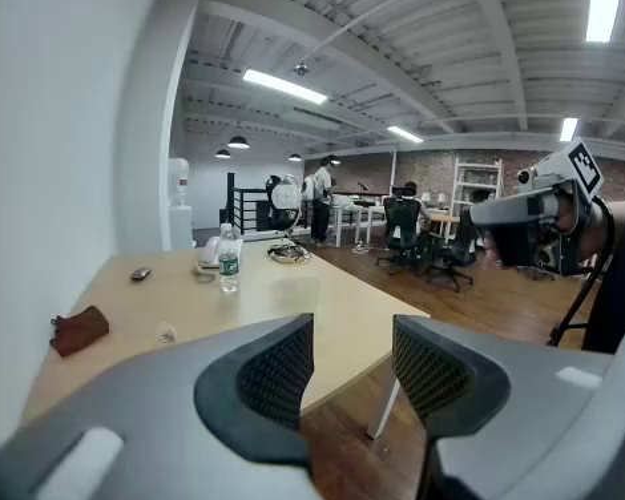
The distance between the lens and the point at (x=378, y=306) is 24 in.
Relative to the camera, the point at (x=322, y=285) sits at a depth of 30 in.
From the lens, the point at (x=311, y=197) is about 136 in away.
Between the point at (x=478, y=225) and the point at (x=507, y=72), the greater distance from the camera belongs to the point at (x=507, y=72).
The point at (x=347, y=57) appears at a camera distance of 63 in.
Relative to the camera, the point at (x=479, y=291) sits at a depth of 77 in.
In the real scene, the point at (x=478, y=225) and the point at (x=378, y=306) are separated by 20 in, point to point.
